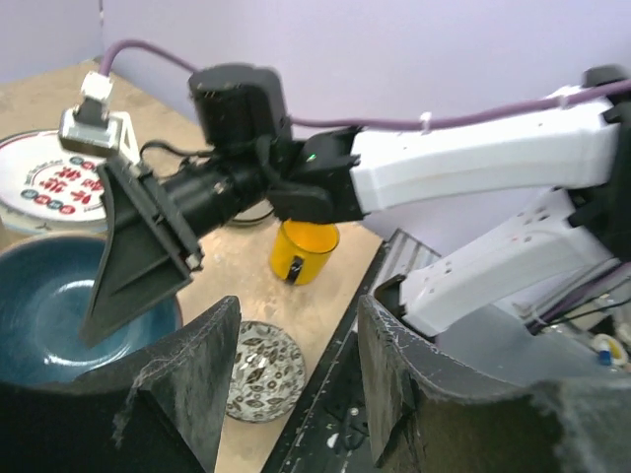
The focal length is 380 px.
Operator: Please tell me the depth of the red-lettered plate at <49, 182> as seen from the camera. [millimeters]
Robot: about 519 millimeters
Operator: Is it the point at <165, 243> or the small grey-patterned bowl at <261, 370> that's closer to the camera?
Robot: the point at <165, 243>
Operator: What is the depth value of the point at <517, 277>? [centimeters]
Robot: about 35.0 centimeters
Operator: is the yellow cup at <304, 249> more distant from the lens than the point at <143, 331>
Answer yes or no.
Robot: yes
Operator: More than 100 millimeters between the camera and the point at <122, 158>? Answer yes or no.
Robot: yes
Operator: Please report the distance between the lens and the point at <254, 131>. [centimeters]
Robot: about 30.6 centimeters
